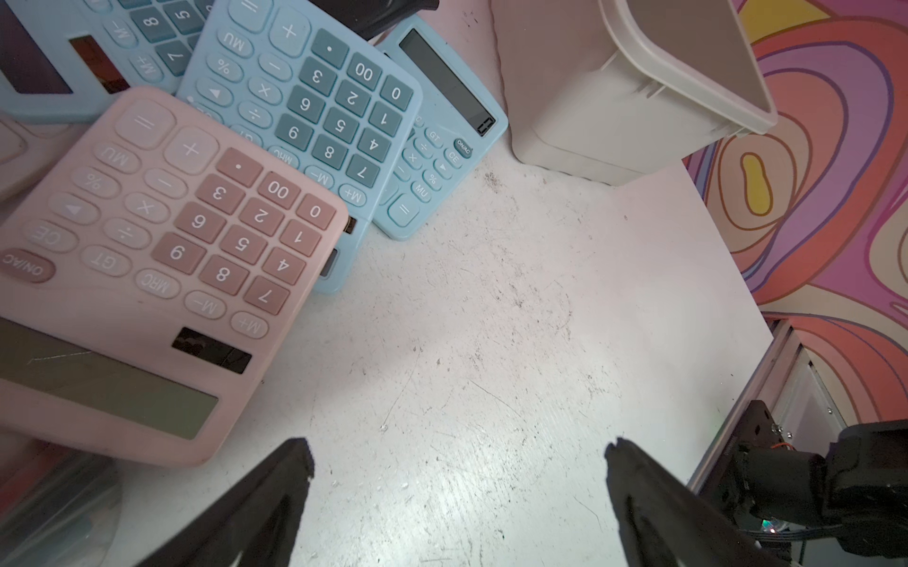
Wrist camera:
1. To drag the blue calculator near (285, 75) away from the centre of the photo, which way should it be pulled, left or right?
Left
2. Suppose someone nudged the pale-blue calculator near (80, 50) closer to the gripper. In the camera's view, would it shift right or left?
Right
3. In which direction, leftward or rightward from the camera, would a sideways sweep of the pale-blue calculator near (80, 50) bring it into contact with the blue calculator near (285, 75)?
Rightward
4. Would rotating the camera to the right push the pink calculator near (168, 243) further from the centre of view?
Yes
